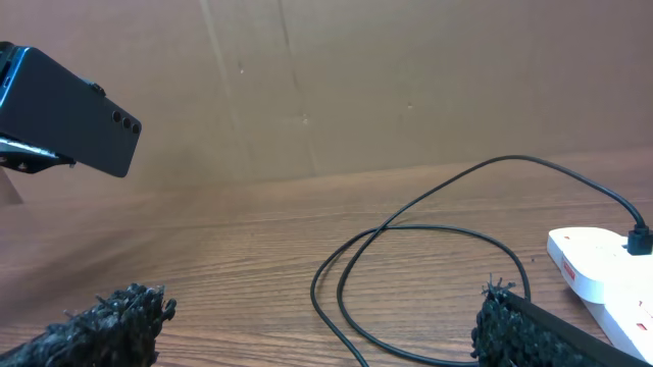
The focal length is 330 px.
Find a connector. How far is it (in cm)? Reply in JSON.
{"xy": [640, 238], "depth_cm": 25.0}
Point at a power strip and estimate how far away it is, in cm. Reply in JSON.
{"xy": [606, 274], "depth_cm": 25.7}
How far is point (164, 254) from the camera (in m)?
0.508
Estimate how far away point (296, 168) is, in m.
0.670
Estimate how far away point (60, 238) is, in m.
0.640
